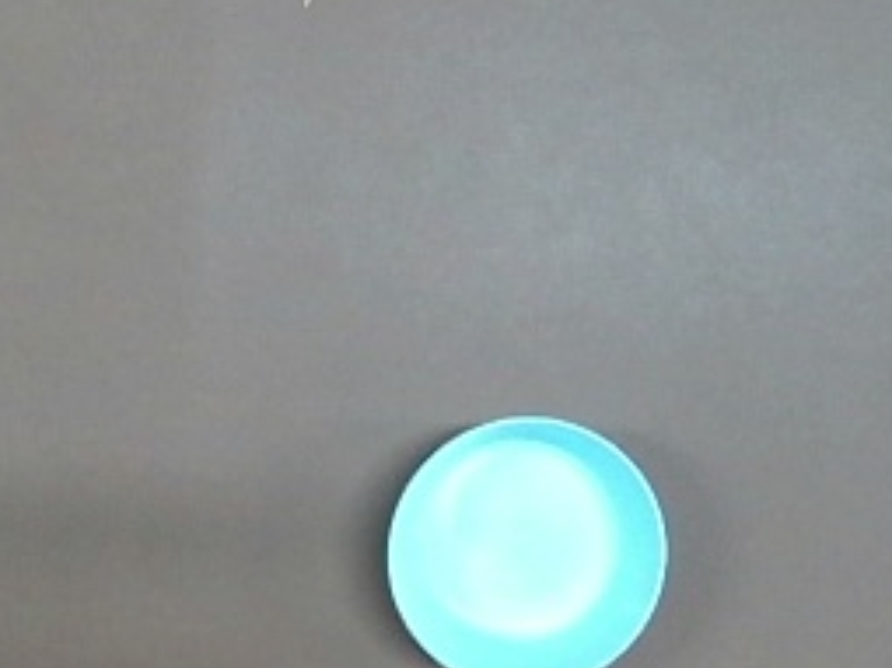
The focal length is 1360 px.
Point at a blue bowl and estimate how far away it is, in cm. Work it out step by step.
Location: (526, 526)
Edges: (390, 554), (666, 554)
Size in pixels = 666 - 390 = 276 px
True size ≈ 12.2 cm
Depth = focal length × true size / size in pixels = 1360 × 12.2 / 276 = 60.1 cm
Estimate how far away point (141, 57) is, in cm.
60.7
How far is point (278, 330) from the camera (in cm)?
62.4
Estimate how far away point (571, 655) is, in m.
0.616
